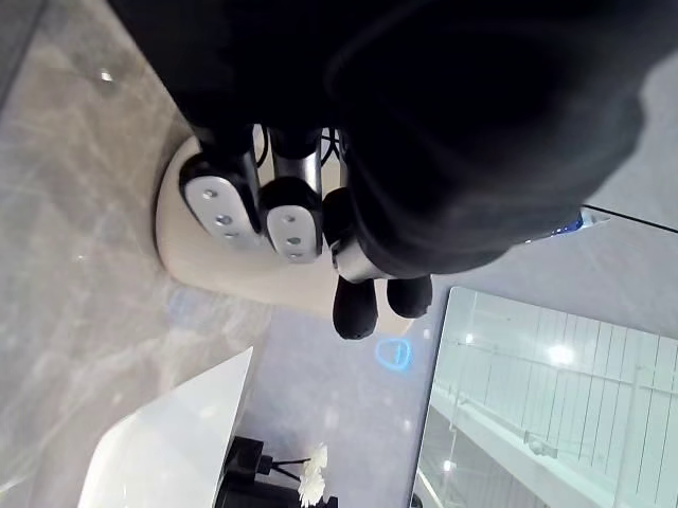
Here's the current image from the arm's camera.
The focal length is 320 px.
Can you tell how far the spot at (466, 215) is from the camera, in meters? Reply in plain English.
Along the camera's viewing axis, the spot at (466, 215) is 0.059 m out.
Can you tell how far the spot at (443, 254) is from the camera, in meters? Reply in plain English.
Along the camera's viewing axis, the spot at (443, 254) is 0.070 m out.
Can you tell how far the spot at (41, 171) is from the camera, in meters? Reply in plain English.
Along the camera's viewing axis, the spot at (41, 171) is 0.087 m out.
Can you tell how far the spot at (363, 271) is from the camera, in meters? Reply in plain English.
Along the camera's viewing axis, the spot at (363, 271) is 0.099 m out.
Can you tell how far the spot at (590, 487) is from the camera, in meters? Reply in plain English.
Along the camera's viewing axis, the spot at (590, 487) is 0.589 m out.
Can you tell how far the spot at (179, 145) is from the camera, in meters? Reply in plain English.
Along the camera's viewing axis, the spot at (179, 145) is 0.148 m out.
